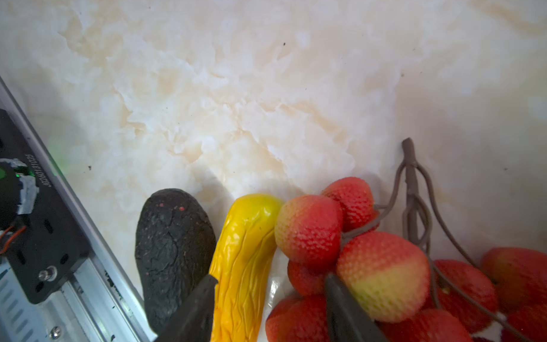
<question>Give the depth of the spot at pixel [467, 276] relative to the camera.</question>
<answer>Approx. 11.4 cm</answer>
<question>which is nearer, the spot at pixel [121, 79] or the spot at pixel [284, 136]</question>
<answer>The spot at pixel [284, 136]</answer>
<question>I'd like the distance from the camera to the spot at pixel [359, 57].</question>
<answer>Approx. 16.5 cm</answer>
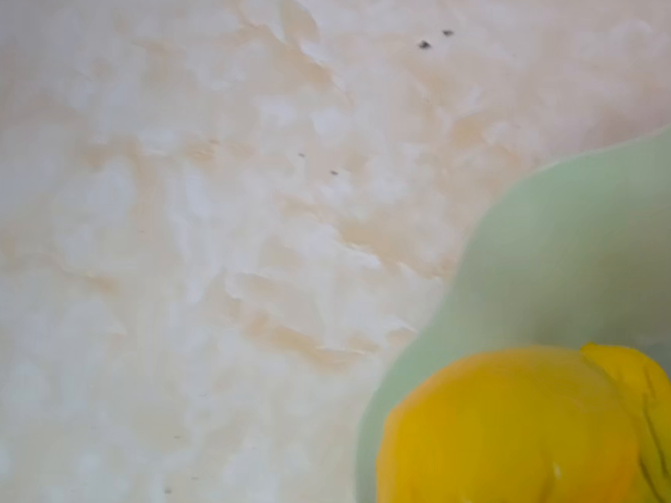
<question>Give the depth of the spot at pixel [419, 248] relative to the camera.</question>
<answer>Approx. 22.0 cm</answer>
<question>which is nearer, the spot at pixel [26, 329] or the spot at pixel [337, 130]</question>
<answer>The spot at pixel [337, 130]</answer>
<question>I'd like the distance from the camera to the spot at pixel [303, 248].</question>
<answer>Approx. 24.0 cm</answer>
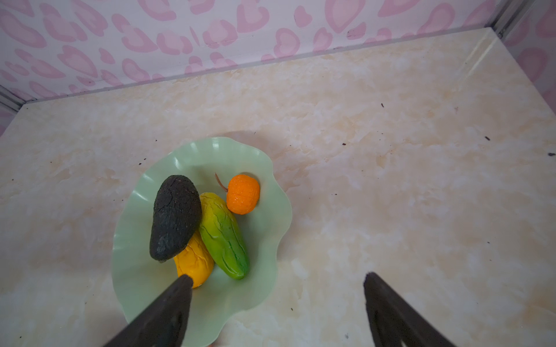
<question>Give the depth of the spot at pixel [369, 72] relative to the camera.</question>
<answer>Approx. 36.6 cm</answer>
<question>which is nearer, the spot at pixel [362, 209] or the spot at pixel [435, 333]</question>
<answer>The spot at pixel [435, 333]</answer>
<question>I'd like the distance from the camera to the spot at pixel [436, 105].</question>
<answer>Approx. 31.3 cm</answer>
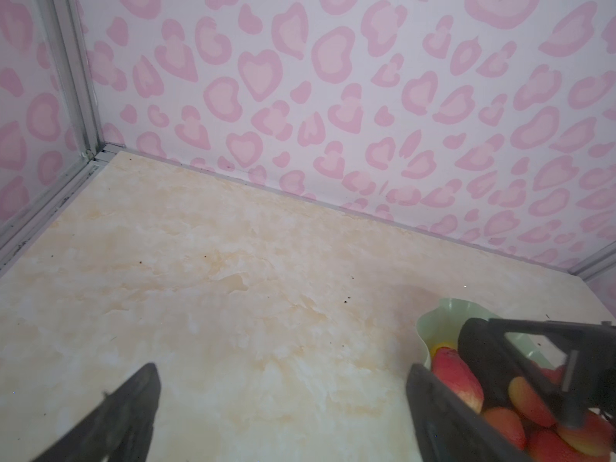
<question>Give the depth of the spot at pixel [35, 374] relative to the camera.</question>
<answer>Approx. 22.7 cm</answer>
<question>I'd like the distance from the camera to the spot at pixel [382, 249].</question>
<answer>Approx. 53.3 cm</answer>
